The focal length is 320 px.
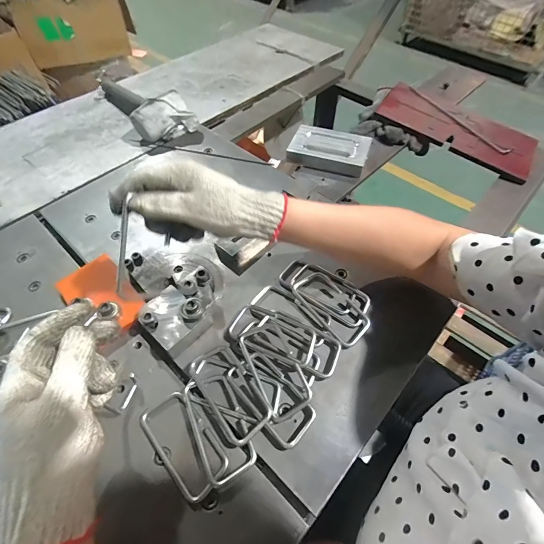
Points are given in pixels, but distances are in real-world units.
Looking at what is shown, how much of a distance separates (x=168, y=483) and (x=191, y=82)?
0.858m

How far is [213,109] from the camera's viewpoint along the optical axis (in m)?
0.733

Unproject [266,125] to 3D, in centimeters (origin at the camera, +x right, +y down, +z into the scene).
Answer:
(-1.5, -39.4, 85.0)

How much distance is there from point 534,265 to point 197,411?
0.349 metres

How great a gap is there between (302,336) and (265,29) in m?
1.072

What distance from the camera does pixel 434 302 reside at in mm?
414

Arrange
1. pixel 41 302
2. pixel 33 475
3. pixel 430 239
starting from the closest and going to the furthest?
pixel 33 475 → pixel 430 239 → pixel 41 302

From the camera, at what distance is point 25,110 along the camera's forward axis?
1.288 m

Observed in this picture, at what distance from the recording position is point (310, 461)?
12.68 inches

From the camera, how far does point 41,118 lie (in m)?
0.703

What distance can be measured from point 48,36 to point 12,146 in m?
1.755

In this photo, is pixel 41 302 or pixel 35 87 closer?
pixel 41 302

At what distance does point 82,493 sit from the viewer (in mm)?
233

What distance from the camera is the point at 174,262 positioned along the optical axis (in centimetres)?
46.6

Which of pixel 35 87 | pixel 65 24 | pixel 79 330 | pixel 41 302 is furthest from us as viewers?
pixel 65 24

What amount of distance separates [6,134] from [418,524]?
3.044ft

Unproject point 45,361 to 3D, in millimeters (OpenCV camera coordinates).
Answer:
(-175, 69, 244)

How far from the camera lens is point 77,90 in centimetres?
204.1

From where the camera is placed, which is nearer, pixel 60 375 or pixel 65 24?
pixel 60 375

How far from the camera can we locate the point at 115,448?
0.328m

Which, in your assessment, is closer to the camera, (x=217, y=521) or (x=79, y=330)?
(x=79, y=330)

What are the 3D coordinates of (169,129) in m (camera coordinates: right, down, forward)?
(-0.207, -0.289, 0.639)

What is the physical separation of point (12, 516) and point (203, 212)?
0.258 metres
